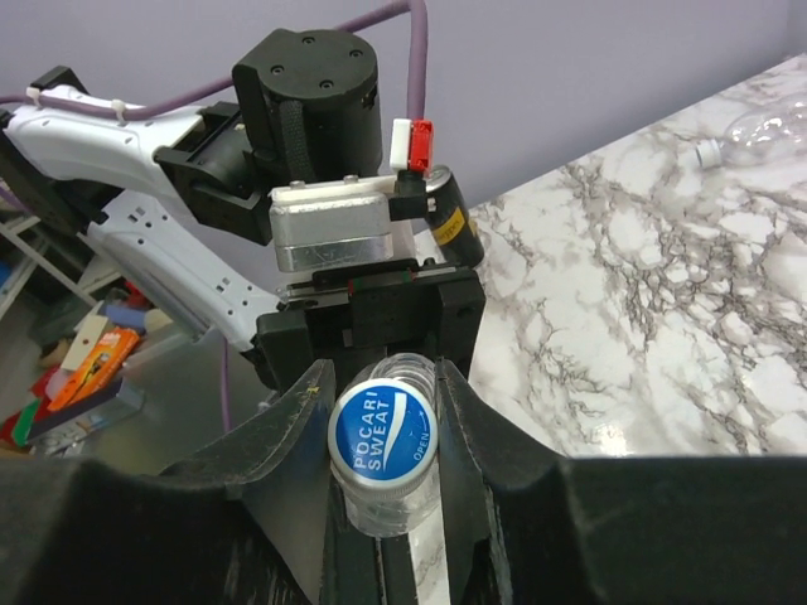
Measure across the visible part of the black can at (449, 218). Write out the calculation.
Physical size: about 4.9 cm
Edges: (430, 227), (466, 211)
Apparent size = sqrt((466 - 430)^2 + (227 - 211)^2) = 39 px
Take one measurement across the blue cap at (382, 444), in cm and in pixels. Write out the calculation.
Physical size: about 2.7 cm
Edges: (382, 378), (382, 495)
Apparent size = 495 - 378 = 117 px
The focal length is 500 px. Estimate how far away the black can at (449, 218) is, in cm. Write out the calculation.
Distance = focal length * physical size / apparent size = 500 * 4.9 / 39 = 62.8 cm
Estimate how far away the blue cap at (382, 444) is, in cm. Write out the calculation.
Distance = focal length * physical size / apparent size = 500 * 2.7 / 117 = 11.5 cm
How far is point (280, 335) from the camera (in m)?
0.21
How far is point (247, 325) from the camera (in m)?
0.53
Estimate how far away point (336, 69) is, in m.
0.23
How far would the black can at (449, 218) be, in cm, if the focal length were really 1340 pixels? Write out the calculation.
Distance = focal length * physical size / apparent size = 1340 * 4.9 / 39 = 168.4 cm
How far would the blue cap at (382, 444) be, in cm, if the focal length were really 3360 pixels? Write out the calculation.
Distance = focal length * physical size / apparent size = 3360 * 2.7 / 117 = 77.5 cm
